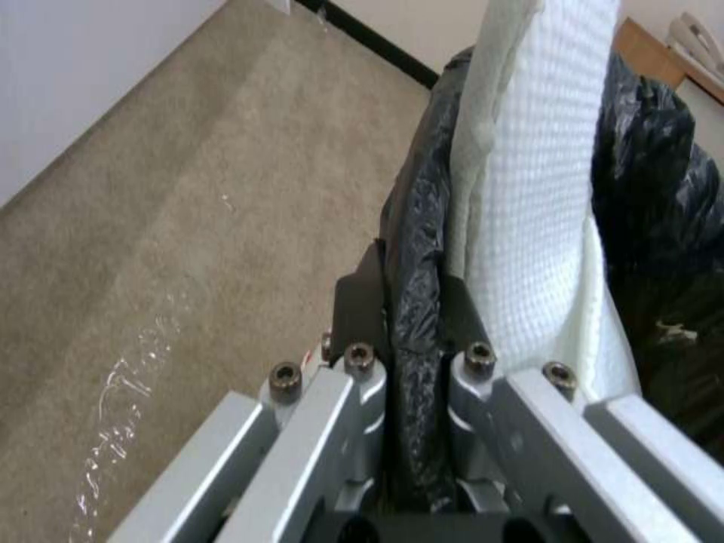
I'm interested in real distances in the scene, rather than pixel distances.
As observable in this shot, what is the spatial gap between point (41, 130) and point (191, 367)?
0.303 metres

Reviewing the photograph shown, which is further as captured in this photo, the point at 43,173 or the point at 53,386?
the point at 43,173

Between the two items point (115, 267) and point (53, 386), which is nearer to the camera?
point (53, 386)

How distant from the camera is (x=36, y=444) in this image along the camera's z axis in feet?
1.185

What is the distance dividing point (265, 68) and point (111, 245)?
0.535m

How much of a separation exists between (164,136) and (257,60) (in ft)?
1.139

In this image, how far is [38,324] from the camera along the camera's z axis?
41.4cm

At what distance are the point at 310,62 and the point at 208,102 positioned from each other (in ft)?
1.184

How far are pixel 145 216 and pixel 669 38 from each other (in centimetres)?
140.5

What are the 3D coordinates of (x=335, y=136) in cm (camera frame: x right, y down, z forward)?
(-5.8, -23.8, 87.9)

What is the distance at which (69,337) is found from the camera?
420mm

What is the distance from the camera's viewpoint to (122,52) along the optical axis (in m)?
0.589

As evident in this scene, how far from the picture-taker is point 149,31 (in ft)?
2.127

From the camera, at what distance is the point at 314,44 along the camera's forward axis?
1.079m

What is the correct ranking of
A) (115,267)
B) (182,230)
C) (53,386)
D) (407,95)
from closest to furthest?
(53,386), (115,267), (182,230), (407,95)

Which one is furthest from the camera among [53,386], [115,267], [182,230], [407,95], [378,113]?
[407,95]

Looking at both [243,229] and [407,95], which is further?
[407,95]

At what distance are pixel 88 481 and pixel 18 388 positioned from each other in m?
0.106

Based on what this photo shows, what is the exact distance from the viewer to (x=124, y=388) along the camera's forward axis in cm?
41.9

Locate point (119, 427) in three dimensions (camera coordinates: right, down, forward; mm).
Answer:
(-262, 129, 398)

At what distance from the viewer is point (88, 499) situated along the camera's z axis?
1.172 ft

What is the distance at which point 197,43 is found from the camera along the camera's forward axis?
2.712ft

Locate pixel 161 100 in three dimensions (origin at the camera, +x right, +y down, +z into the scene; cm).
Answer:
(-37.1, -23.6, 68.5)
